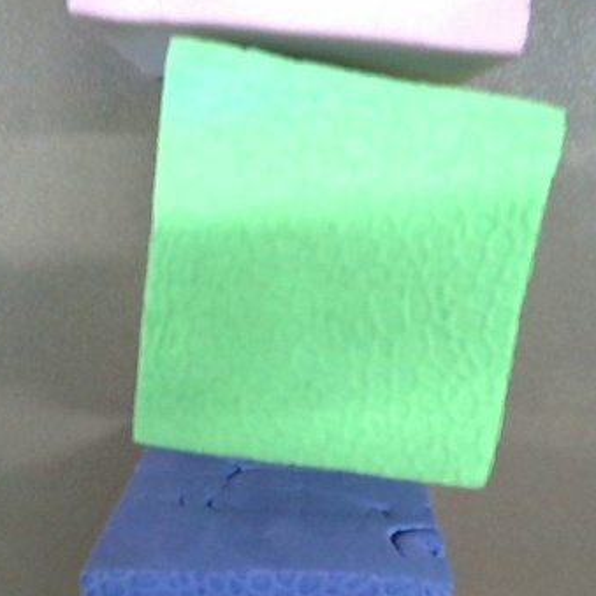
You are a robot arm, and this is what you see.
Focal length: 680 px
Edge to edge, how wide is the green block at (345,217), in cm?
Around 5.6 centimetres, I'd say.
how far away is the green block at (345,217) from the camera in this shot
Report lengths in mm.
100 millimetres from the camera.
